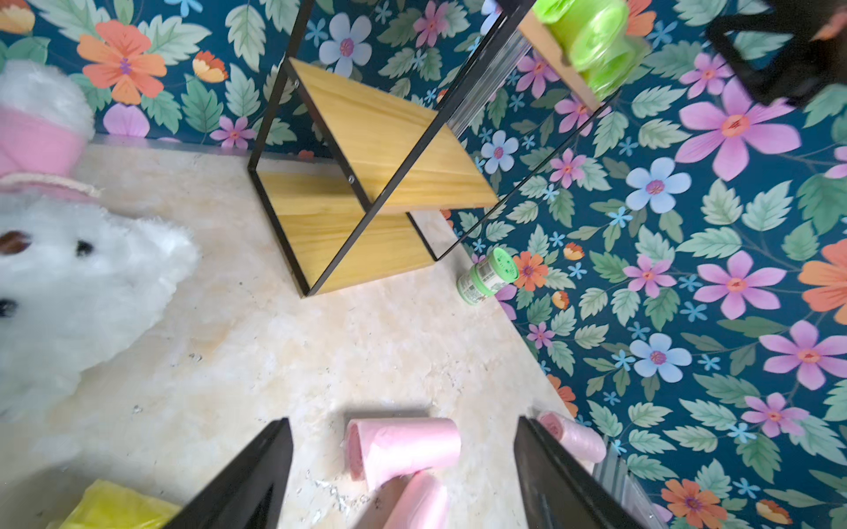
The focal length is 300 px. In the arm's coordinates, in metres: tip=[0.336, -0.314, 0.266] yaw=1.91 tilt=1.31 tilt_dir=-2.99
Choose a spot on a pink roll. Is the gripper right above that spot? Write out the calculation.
Pink roll: at (392, 447)
Spot straight below the gripper: (235, 524)
Offset right in the picture ≈ 0.120 m
Offset up in the picture ≈ 0.061 m
Picture right, in the arm's axes = (cos(yaw), sin(yaw)) = (cos(1.91), sin(1.91)) = (-0.333, 0.943)
Picture up, in the arm's axes = (-sin(yaw), cos(yaw)) = (-0.943, -0.333)
Move = offset right × picture right + offset up × picture up = 0.120 × (-0.333, 0.943) + 0.061 × (-0.943, -0.333) = (-0.097, 0.093) m
Goal = tip + move = (0.336, -0.314) + (-0.097, 0.093) = (0.239, -0.221) m
Distance to move = √((-0.097)² + 0.093²) = 0.134 m
Lined up (within 0.02 m)? 0.134 ≥ 0.02, so no
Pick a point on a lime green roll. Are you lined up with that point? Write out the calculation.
Lime green roll: at (589, 26)
Spot straight below the gripper: (235, 524)
Offset right in the picture ≈ 0.078 m
Offset up in the picture ≈ 0.248 m
Picture right, in the arm's axes = (cos(yaw), sin(yaw)) = (cos(1.91), sin(1.91)) = (-0.333, 0.943)
Picture up, in the arm's axes = (-sin(yaw), cos(yaw)) = (-0.943, -0.333)
Move = offset right × picture right + offset up × picture up = 0.078 × (-0.333, 0.943) + 0.248 × (-0.943, -0.333) = (-0.260, -0.009) m
Goal = tip + move = (0.336, -0.314) + (-0.260, -0.009) = (0.076, -0.323) m
Distance to move = √((-0.260)² + (-0.009)²) = 0.260 m
Lined up (within 0.02 m)? 0.260 ≥ 0.02, so no
